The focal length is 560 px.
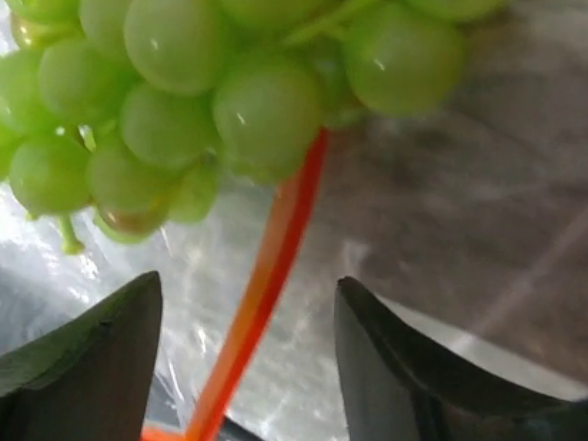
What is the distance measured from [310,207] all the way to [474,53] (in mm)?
57

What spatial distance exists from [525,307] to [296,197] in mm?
58

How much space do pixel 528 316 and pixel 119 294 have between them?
0.301ft

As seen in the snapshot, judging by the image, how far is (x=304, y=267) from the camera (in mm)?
165

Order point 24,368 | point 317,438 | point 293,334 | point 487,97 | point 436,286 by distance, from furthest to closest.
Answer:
point 317,438
point 293,334
point 436,286
point 487,97
point 24,368

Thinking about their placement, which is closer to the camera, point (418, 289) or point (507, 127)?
point (507, 127)

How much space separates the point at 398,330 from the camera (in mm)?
104

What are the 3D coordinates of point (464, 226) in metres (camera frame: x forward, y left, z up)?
(0.123, -0.037, -0.001)

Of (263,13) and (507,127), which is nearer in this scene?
(263,13)

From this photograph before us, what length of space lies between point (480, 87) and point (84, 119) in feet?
0.246

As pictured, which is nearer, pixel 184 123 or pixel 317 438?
pixel 184 123

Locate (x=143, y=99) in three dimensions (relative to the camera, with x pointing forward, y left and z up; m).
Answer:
(0.099, 0.027, 0.022)

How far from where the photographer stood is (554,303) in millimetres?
121

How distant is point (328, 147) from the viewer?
0.434 feet

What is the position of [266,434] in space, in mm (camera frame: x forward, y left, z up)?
(260, 13, -100)

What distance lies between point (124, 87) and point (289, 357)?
127mm

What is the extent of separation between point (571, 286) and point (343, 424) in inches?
4.66

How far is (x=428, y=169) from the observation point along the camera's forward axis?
0.119 meters

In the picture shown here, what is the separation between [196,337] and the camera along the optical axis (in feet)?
0.790

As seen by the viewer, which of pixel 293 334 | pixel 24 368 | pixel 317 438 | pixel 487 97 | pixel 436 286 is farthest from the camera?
pixel 317 438

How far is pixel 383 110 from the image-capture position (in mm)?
93

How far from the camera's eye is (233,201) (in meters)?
0.167

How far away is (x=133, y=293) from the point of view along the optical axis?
0.124 meters
